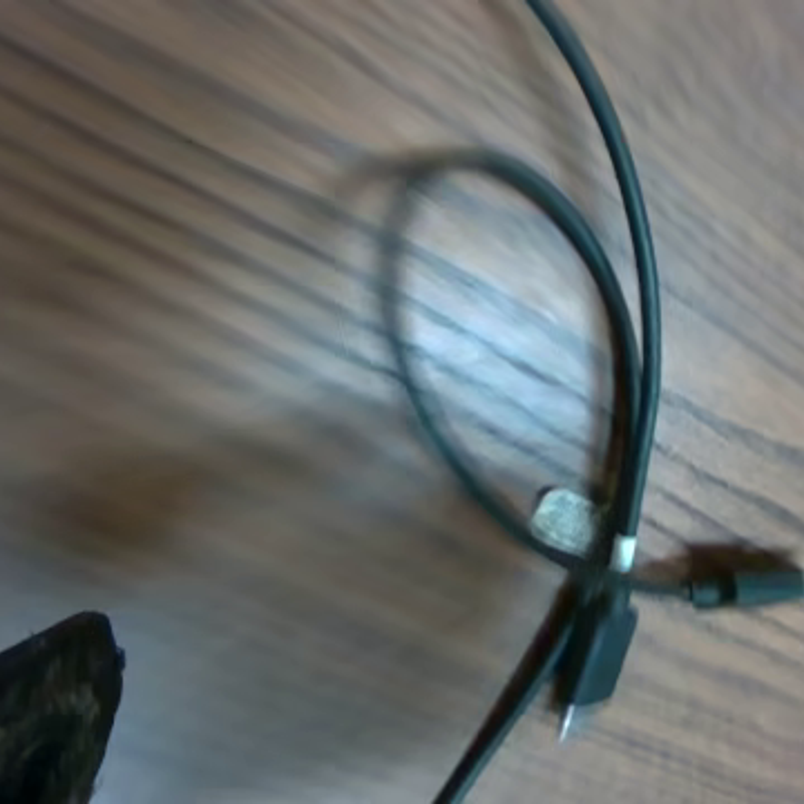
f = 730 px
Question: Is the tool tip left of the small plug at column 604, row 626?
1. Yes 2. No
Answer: 1

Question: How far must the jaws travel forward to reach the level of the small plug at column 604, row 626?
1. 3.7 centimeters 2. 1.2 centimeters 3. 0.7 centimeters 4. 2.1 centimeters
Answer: 1

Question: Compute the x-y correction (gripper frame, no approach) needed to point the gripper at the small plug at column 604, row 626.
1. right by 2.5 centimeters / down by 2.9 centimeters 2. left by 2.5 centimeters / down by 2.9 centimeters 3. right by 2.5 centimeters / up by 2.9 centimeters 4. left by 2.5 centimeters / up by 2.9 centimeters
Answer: 1

